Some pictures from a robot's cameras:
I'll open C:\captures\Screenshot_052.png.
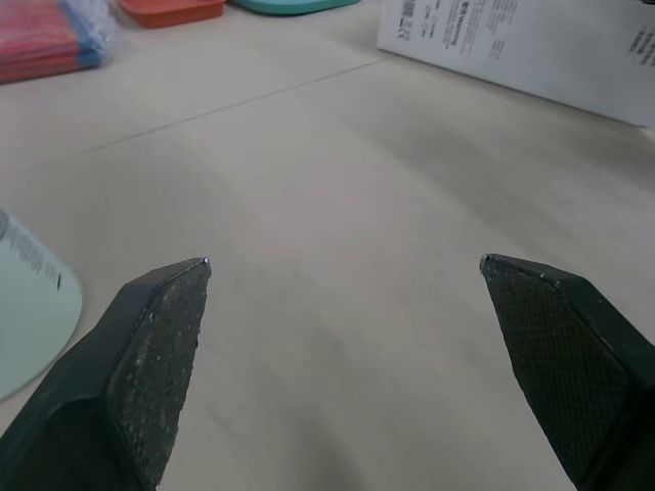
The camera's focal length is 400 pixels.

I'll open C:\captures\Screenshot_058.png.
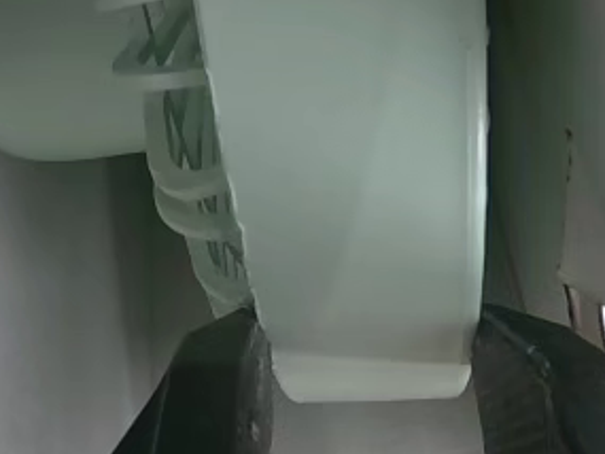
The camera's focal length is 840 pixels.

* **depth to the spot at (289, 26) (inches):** 2.9
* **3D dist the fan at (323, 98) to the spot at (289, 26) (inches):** 0.3
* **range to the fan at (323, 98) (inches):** 3.0
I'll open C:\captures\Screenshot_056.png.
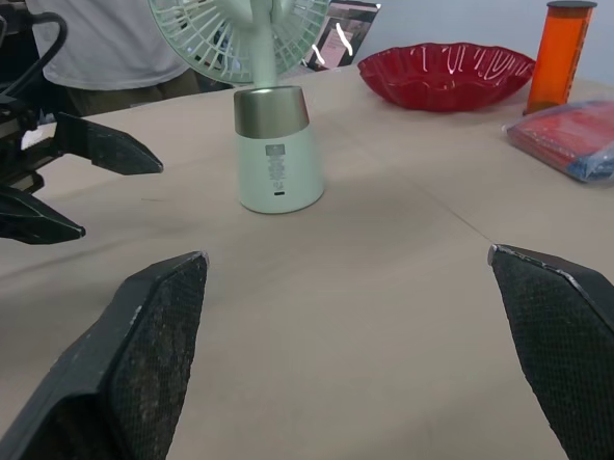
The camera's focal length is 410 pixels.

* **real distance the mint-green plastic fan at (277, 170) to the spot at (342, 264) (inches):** 4.0
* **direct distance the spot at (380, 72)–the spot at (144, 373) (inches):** 24.8
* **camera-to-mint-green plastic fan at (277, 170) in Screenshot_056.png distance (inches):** 13.4
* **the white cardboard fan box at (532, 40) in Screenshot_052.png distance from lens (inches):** 13.7
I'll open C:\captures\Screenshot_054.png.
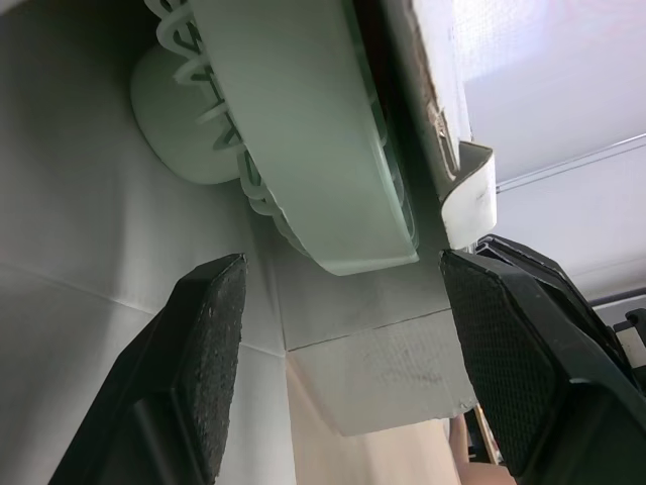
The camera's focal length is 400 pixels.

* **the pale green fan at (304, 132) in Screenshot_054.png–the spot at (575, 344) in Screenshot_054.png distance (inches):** 2.2
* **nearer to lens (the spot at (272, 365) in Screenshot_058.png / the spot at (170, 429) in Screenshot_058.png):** spot at (170, 429) in Screenshot_058.png
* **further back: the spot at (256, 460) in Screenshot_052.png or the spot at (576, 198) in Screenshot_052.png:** spot at (576, 198) in Screenshot_052.png
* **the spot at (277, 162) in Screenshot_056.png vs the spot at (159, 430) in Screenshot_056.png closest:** spot at (159, 430) in Screenshot_056.png
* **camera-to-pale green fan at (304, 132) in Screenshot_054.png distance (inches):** 2.9
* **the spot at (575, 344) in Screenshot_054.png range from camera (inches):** 2.4
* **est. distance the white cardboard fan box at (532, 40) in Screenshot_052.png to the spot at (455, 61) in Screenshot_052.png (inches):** 2.7
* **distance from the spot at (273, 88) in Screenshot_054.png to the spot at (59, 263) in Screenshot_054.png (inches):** 2.4
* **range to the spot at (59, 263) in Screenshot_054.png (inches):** 3.4
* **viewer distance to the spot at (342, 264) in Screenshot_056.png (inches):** 11.5
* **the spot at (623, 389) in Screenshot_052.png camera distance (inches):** 2.3
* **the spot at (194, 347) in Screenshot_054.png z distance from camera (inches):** 2.5
